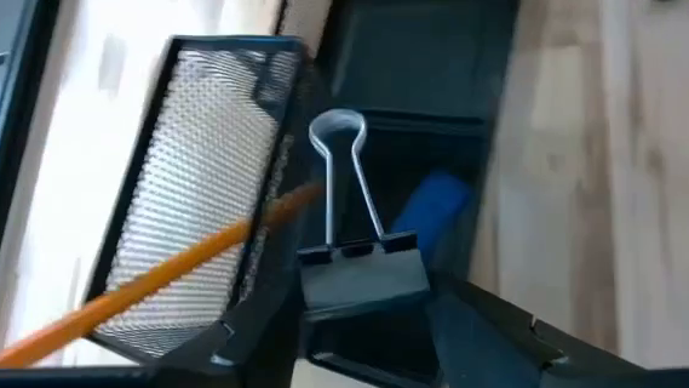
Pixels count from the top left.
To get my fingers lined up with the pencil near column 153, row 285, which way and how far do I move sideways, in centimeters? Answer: Roughly 6.5 centimeters to the left for the pencil near column 153, row 285.
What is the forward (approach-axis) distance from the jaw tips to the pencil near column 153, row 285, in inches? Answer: 0.3 inches along the approach axis.
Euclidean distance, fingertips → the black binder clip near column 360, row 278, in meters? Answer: Around 0.011 meters, I'd say.
